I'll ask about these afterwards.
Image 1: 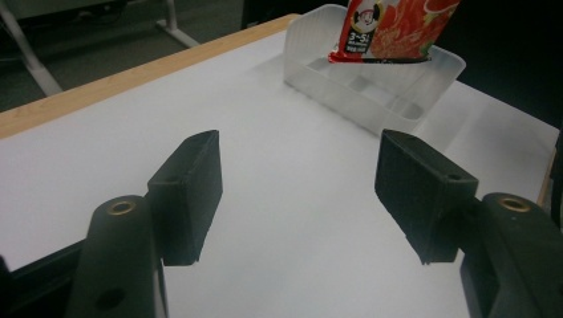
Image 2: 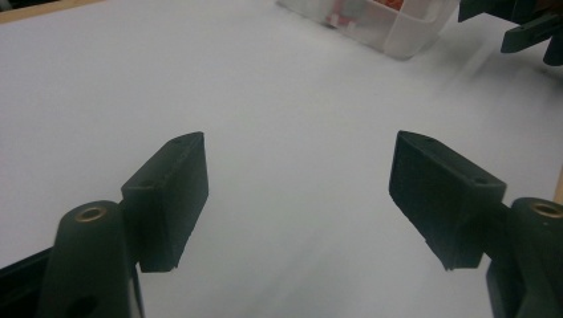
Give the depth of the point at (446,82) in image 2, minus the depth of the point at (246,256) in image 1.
5.8 cm.

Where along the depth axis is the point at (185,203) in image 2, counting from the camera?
Approx. 8.5 cm.

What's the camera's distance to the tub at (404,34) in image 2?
Approx. 32.5 cm.

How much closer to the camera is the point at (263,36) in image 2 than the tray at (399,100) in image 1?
11.7 cm.

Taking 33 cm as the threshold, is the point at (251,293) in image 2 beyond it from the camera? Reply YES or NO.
NO.

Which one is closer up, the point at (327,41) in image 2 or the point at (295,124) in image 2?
The point at (295,124) in image 2.

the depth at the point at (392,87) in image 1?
Approx. 48.2 cm.

